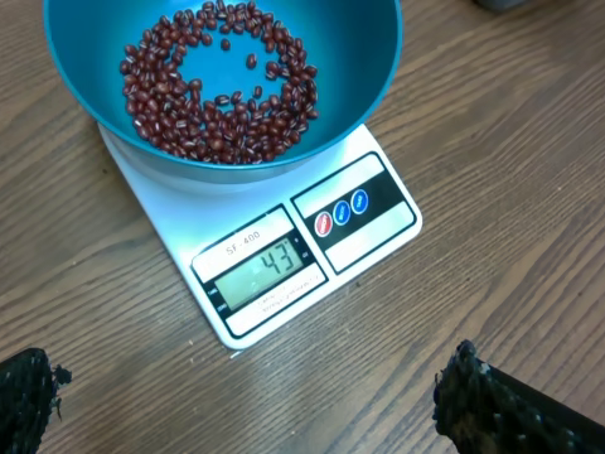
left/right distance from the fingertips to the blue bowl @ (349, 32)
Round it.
5 cm right
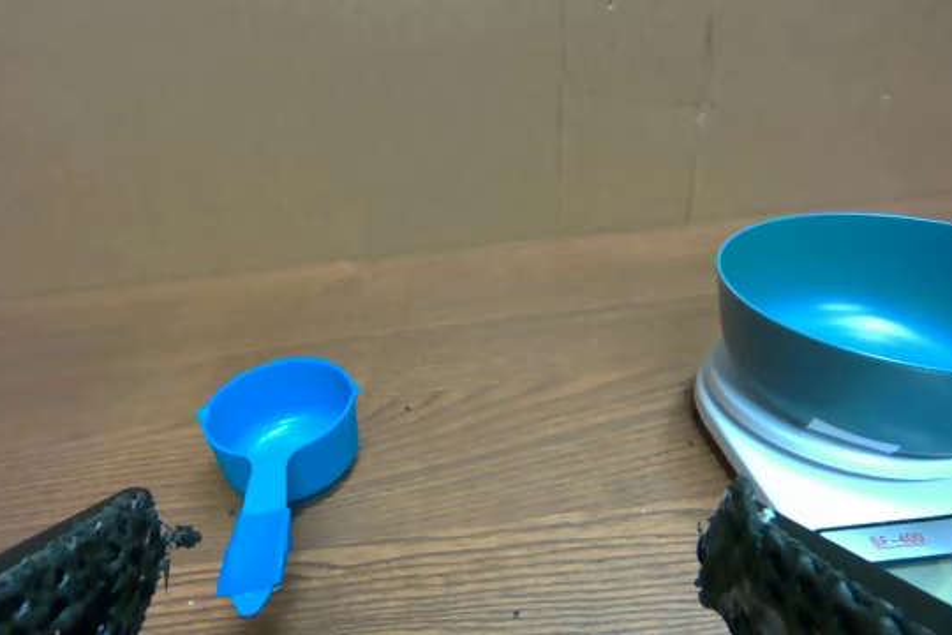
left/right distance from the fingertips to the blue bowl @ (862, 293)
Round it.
26 cm right
